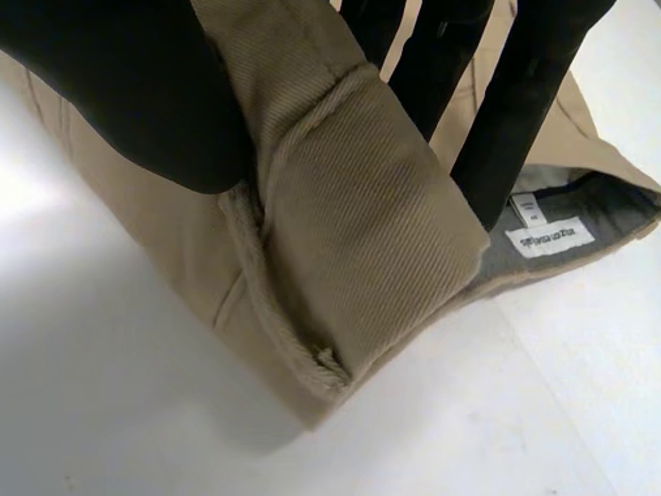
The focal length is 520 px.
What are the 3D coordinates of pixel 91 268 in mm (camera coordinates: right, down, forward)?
(-73, 6, 154)

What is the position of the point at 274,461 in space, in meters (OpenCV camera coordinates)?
(-0.017, 0.066, 0.161)

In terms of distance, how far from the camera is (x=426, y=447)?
7.48 inches

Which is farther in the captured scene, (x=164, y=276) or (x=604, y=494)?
(x=604, y=494)

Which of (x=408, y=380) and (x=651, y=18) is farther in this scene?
(x=651, y=18)

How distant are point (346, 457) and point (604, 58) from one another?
1.394 ft

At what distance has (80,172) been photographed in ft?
0.525

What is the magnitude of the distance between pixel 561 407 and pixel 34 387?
0.206 m

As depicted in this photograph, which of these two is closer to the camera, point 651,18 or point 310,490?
point 310,490

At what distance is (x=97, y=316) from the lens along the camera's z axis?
15.1cm

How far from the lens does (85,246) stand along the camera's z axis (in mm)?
155

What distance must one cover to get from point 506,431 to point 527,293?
2.72 inches

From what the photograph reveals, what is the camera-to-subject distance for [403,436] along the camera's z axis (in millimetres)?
187

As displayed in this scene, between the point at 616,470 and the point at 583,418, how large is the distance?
0.082ft

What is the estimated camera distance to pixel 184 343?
159 millimetres

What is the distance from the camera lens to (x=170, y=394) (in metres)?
0.153

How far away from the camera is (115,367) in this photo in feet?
0.490

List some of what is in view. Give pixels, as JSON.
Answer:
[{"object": "small white label", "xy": [549, 238]}]
